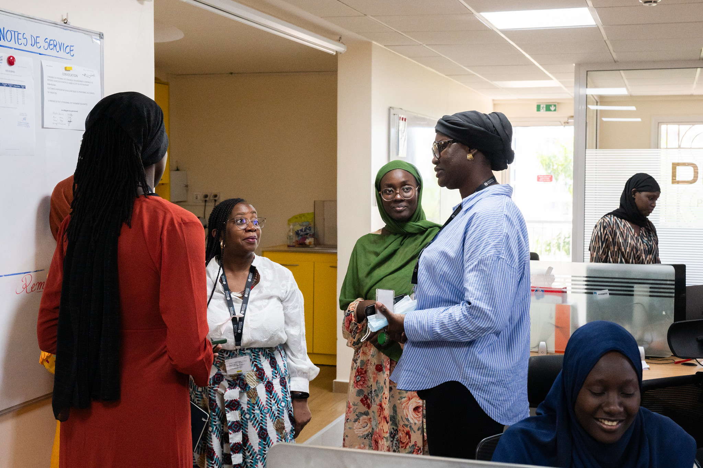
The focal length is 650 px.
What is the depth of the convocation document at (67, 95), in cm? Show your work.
Edge pixels: (67, 64), (67, 129)
Physical size: about 23.3 cm
Apparent size = 129 - 64 = 65 px
Distance from the camera = focal length * physical size / apparent size = 650 * 23.3 / 65 = 233.0 cm
